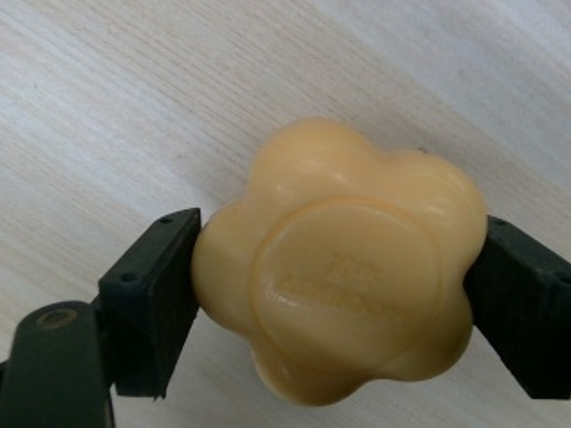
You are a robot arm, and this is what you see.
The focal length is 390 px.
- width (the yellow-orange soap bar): 2.3 inches
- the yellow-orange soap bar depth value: 2.9 inches
